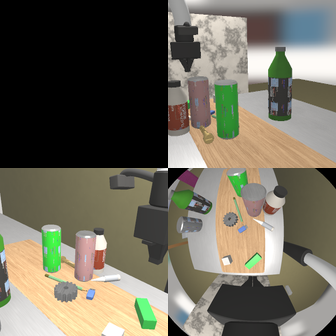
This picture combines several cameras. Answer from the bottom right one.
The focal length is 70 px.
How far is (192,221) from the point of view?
162mm

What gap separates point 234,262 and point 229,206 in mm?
239

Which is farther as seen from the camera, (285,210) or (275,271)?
(285,210)

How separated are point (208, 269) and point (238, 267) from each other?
0.186 meters

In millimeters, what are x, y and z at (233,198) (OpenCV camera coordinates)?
(-77, -219, 196)

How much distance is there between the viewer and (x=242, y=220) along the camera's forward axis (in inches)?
8.70

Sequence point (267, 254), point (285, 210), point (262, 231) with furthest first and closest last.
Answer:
point (285, 210) > point (267, 254) > point (262, 231)

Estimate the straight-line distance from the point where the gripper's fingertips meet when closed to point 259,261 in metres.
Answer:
0.134

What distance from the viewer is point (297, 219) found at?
0.493m

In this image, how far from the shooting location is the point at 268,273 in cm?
28.4

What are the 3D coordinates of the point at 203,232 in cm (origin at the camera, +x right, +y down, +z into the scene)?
(-23.0, -9.5, 24.2)

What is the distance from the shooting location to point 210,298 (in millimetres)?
323

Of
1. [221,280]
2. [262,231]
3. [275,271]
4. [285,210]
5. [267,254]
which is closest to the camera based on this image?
[262,231]

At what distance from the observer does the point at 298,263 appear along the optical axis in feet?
3.951

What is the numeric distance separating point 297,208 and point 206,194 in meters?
0.763

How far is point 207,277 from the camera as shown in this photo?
4.647 ft

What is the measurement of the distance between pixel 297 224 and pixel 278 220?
0.500 meters

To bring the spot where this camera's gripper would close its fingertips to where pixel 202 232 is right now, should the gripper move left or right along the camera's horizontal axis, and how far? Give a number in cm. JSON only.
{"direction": "left", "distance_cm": 24.2}

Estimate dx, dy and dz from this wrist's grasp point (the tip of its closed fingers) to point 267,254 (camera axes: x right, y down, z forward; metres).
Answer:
(0.062, -0.054, 0.119)

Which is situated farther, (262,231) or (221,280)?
(221,280)

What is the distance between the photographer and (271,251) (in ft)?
0.838

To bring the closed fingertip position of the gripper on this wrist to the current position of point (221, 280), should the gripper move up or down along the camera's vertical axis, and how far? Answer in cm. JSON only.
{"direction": "down", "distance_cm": 21.6}

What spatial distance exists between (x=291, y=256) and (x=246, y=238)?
292 millimetres

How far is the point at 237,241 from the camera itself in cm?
24.9

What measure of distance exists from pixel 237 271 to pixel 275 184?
1.478 ft

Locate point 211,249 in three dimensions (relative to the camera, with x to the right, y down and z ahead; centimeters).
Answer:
(-18.6, -1.0, 26.4)

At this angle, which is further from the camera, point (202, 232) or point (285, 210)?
point (285, 210)
